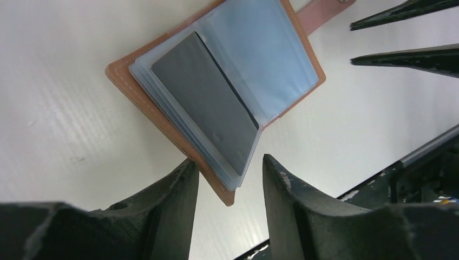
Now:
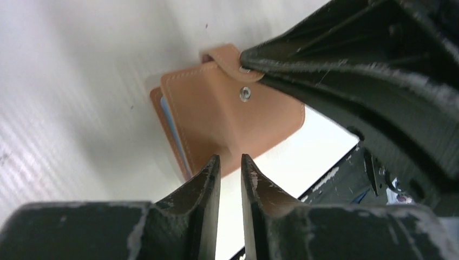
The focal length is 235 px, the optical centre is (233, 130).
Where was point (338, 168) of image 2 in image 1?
[357, 191]
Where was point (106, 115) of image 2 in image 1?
[151, 132]
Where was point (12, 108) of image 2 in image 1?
[87, 125]
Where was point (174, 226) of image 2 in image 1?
on the gripper
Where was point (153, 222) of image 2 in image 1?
on the gripper
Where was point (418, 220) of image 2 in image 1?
on the gripper
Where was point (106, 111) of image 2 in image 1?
[150, 129]
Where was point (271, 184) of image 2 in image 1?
on the gripper
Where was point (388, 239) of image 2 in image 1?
on the gripper
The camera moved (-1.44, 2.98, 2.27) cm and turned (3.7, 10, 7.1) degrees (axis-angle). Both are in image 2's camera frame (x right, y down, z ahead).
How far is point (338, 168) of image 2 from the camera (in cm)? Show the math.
Same point in image 1: (357, 191)
Lens distortion: small
Without the rotation = (357, 191) rotated by (-3.7, -10, -7.1) degrees = (317, 190)
Shift in y = 190 - 168 = 22 px
Pixels from centre = 190 - 130 = 60 px
Depth = (focal length · move down - pixels from centre · move ahead) / shift = (235 · 2.98 - 60 · 2.27) / 22 = (700.3 - 136.2) / 22 = 564.1 / 22 = 25.6 cm
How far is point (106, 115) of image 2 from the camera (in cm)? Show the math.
Same point in image 1: (151, 132)
Lens distortion: small
Without the rotation = (151, 132) rotated by (-3.7, -10, -7.1) degrees = (103, 162)
Shift in y = 162 - 115 = 47 px
Pixels from centre = 162 - 130 = 32 px
Depth = (focal length · move down - pixels from centre · move ahead) / shift = (235 · 2.98 - 32 · 2.27) / 47 = (700.3 - 72.64) / 47 = 627.66 / 47 = 13.4 cm
